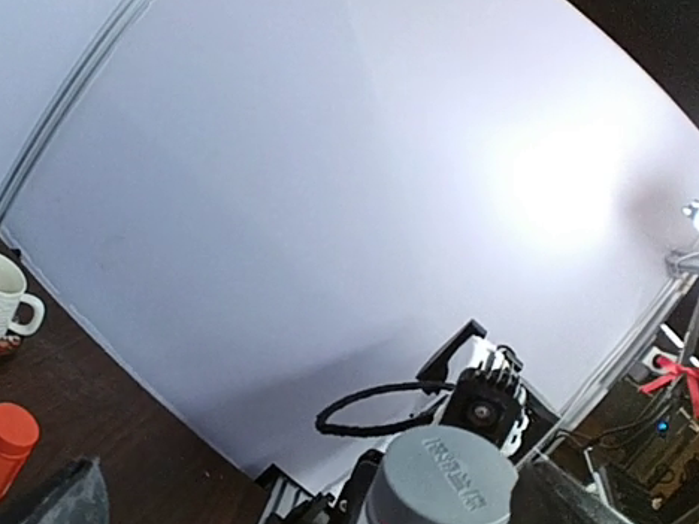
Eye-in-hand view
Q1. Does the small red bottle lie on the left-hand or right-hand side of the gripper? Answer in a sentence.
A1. The lateral correction needed for the small red bottle is to the left.

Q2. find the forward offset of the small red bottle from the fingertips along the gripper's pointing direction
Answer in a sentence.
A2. The gripper's remaining advance to be level with the small red bottle is 19.7 cm.

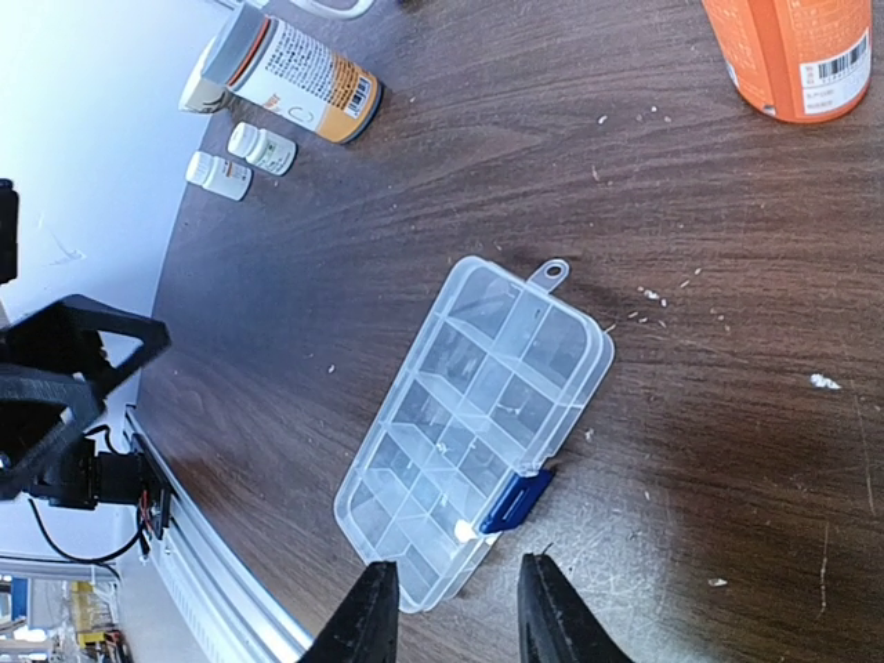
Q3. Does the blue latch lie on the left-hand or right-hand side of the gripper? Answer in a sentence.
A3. The lateral correction needed for the blue latch is to the right.

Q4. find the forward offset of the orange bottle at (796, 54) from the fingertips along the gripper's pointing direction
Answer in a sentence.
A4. The gripper's remaining advance to be level with the orange bottle at (796, 54) is 4.4 cm.

